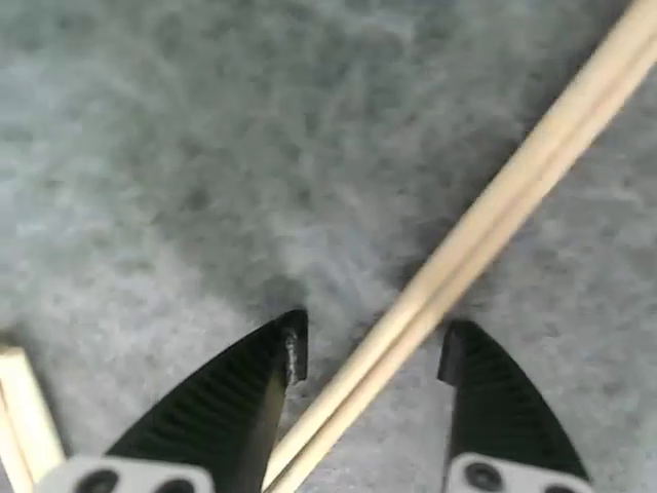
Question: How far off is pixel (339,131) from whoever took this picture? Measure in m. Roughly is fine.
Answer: ~0.09 meters

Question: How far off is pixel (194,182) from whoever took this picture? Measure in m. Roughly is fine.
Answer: ~0.09 meters

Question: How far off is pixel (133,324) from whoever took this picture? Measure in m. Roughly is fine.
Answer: ~0.12 meters

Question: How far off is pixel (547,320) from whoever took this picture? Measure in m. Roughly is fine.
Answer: ~0.12 meters

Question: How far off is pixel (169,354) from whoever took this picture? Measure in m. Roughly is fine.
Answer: ~0.12 meters

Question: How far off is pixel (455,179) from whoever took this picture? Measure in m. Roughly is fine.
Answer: ~0.09 meters

